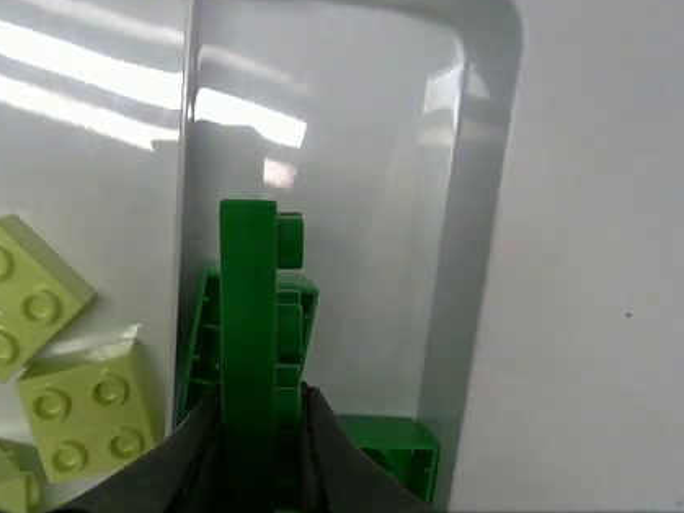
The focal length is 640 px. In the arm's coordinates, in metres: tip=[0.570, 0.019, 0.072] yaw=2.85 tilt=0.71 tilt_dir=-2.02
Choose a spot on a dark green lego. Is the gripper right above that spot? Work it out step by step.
Dark green lego: at (250, 319)
Going straight down, the gripper lands at: (267, 399)
Offset right in the image ~ -0.006 m
Offset up in the image ~ 0.023 m
Image right, in the arm's axes = (cos(yaw), sin(yaw)) = (cos(2.85), sin(2.85)) = (-0.958, 0.287)
Image up, in the arm's axes = (-sin(yaw), cos(yaw)) = (-0.287, -0.958)
Move = offset right * image right + offset up * image up = -0.006 * (-0.958, 0.287) + 0.023 * (-0.287, -0.958) = (-0.001, -0.024) m
Target = tip + move = (0.570, 0.019) + (-0.001, -0.024) = (0.569, -0.005) m
Length of the move = sqrt((-0.001)**2 + (-0.024)**2) = 0.024 m
Lined up (within 0.02 m)? 0.024 >= 0.02, so no
